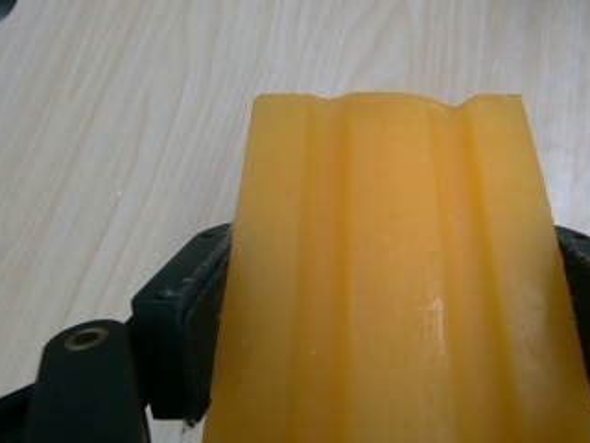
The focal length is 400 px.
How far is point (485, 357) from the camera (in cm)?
7.3
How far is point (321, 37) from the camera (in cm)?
24.0
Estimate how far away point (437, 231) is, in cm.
8.1
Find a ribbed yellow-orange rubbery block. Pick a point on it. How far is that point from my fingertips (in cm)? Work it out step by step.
Where the fingertips would meet: pixel (386, 248), depth: about 11.4 cm
Ribbed yellow-orange rubbery block: pixel (399, 338), depth: about 7.4 cm
Forward = object depth - fingertip depth = 7.4 - 11.4 = -4.0 cm
Right of the fingertips: about -0.1 cm
Down from the fingertips: about 1.4 cm
Distance = sqrt(forward^2 + right^2 + down^2) = sqrt((-4.0)^2 + (-0.1)^2 + 1.4^2) = 4.2 cm
